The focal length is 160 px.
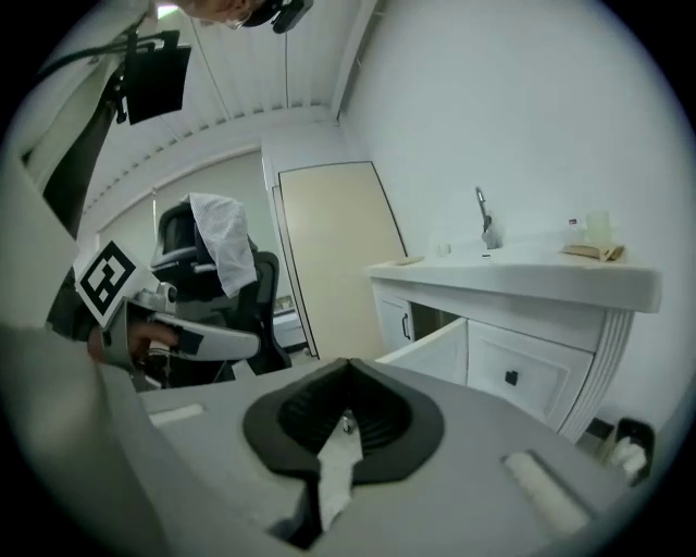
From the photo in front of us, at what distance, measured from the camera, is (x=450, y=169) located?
2.209ft

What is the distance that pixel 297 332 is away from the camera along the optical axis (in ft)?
5.723

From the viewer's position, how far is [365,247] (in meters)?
1.257

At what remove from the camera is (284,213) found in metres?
1.200

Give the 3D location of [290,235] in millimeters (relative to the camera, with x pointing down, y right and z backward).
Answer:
(-317, -439, -1184)

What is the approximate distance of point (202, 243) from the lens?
34.1 centimetres

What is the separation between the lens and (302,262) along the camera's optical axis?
1.171 metres

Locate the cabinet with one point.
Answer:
(555, 370)

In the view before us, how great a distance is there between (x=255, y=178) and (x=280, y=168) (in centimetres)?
38.6

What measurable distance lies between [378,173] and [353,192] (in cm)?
32.4

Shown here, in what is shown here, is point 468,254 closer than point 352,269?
Yes

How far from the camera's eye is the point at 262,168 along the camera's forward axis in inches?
66.04

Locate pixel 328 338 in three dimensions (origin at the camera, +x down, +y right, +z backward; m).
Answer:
(0.439, -0.143, -1.128)

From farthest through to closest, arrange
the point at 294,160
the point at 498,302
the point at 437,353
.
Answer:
the point at 294,160, the point at 437,353, the point at 498,302

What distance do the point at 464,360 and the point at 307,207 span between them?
4.385 ft

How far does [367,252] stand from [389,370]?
119.3cm

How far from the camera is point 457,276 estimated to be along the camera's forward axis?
12.55 inches

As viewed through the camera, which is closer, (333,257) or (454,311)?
(454,311)
